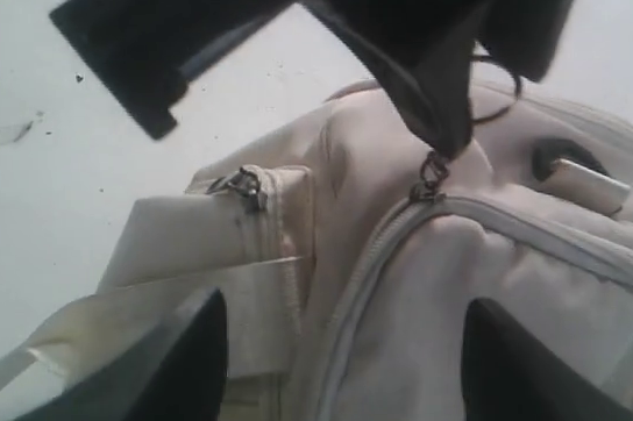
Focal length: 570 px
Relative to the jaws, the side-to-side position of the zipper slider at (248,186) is 3.5 centimeters left.
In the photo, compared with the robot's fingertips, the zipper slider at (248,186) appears higher.
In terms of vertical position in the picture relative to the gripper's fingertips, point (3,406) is further down.
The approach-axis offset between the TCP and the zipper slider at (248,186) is 9.6 centimeters.
